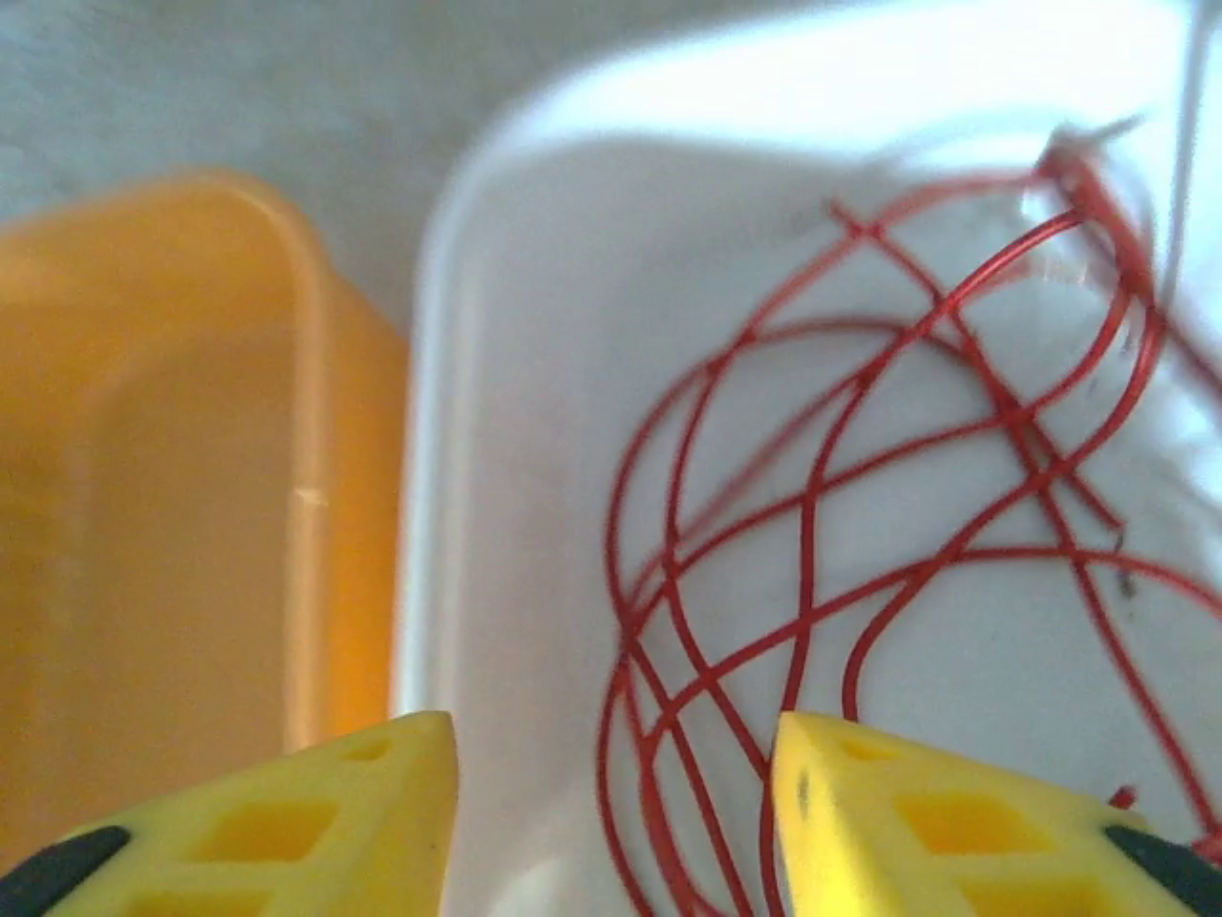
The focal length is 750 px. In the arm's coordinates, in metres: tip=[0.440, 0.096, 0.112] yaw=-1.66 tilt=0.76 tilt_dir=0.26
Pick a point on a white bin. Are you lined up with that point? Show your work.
White bin: pixel (516, 306)
Where the gripper would land if lowered straight down: (737, 708)
Error right in the picture: about -0.040 m
Error up in the picture: about 0.092 m
Picture right, in the arm's axes = (cos(yaw), sin(yaw)) = (cos(-1.66), sin(-1.66)) = (-0.089, -0.996)
Picture up, in the arm's axes = (-sin(yaw), cos(yaw)) = (0.996, -0.089)
Move = error right * picture right + error up * picture up = -0.040 * (-0.089, -0.996) + 0.092 * (0.996, -0.089) = (0.095, 0.032) m
Goal = tip + move = (0.440, 0.096) + (0.095, 0.032) = (0.535, 0.128) m
Distance to move = sqrt(0.095^2 + 0.032^2) = 0.100 m
Lined up (within 0.02 m)? 0.100 >= 0.02, so no
